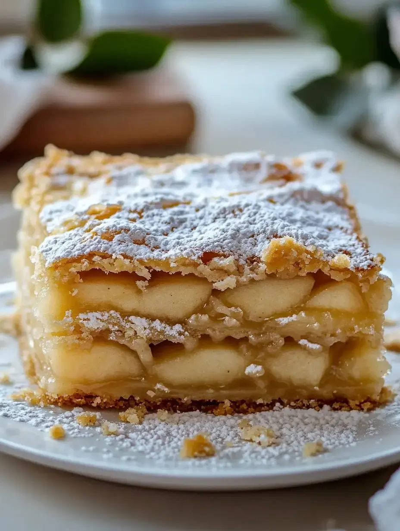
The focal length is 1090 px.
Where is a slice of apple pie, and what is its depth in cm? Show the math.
Pixel: (198, 282)
Opposite edges: (17, 258), (386, 306)
Size in the image = √((386 - 17)² + (306 - 258)²) = 372 px
Actual size ≈ 9.1 cm
Depth = focal length · actual size / size in the image = 1090 · 9.1 / 372 = 26.7 cm
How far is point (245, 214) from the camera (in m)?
0.275
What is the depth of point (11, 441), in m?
0.236
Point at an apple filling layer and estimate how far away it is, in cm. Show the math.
Pixel: (212, 369)
Opposite edges: (37, 369), (385, 372)
Size in the image = √((385 - 37)² + (372 - 369)²) = 348 px
Actual size ≈ 8.5 cm
Depth = focal length · actual size / size in the image = 1090 · 8.5 / 348 = 26.6 cm
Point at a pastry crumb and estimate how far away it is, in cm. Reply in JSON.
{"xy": [259, 435], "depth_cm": 24.9}
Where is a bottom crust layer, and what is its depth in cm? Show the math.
Pixel: (217, 405)
Opposite edges: (42, 403), (387, 403)
Size in the image = 387 - 42 = 345 px
Actual size ≈ 8.4 cm
Depth = focal length · actual size / size in the image = 1090 · 8.4 / 345 = 26.5 cm
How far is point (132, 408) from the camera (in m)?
0.262
